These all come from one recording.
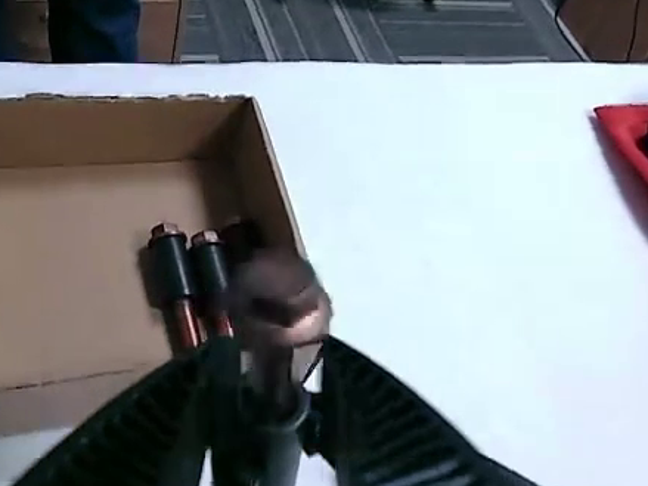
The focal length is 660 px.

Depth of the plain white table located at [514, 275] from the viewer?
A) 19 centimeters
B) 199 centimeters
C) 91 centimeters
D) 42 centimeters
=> D
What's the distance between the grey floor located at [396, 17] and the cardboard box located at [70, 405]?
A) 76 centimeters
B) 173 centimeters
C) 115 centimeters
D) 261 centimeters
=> B
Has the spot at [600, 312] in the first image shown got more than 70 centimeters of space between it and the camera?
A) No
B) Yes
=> A
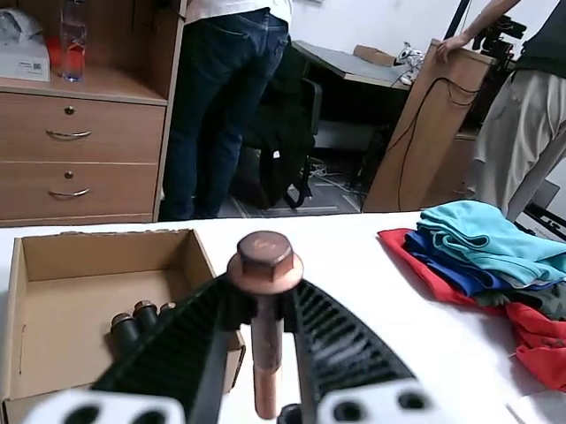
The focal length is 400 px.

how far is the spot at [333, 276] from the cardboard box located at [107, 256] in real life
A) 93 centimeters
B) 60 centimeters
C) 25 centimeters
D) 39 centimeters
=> C
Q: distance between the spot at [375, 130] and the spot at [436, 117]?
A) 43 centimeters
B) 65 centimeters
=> B
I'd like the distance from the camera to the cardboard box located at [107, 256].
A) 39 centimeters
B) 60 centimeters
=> A
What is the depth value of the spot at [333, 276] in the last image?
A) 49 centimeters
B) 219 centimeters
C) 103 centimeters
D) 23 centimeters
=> A
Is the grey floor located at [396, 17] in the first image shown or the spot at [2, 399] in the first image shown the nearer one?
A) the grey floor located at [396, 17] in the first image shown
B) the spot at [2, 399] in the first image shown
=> B
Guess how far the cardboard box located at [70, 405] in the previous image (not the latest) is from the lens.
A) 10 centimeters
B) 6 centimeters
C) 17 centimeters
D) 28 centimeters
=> D
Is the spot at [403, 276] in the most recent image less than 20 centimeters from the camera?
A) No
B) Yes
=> A
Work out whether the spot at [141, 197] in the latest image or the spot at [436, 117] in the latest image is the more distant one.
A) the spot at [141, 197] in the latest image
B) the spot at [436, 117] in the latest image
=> B
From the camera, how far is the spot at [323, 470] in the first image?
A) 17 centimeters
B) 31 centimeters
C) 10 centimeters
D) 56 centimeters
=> B
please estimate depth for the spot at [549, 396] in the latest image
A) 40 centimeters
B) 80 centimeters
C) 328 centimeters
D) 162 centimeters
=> A
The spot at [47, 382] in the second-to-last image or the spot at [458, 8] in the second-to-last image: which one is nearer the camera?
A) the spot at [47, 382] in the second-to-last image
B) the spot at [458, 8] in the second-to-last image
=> A
